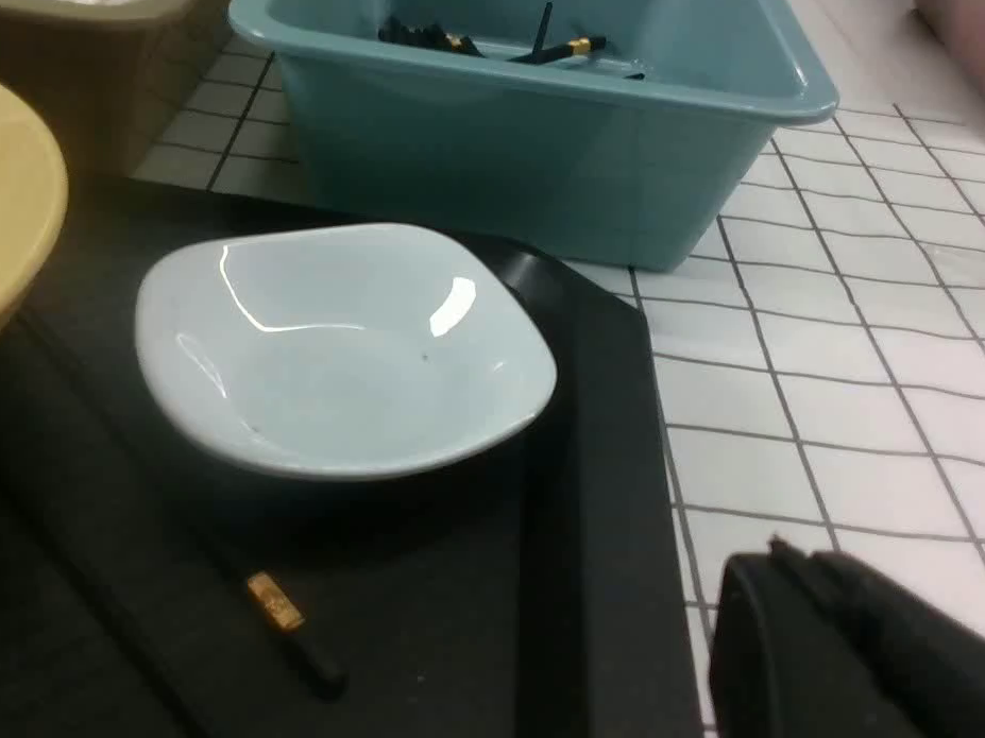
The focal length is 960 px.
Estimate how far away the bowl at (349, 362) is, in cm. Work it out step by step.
Physical span ≈ 12.5 cm
Edge pixels: (145, 377), (537, 332)
Span in pixels = √((537 − 145)² + (377 − 332)²) = 395 px
Depth = focal length × physical span / span in pixels = 960 × 12.5 / 395 = 30.4 cm
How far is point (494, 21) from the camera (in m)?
0.591
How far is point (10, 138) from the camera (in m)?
0.279
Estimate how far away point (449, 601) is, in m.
0.267
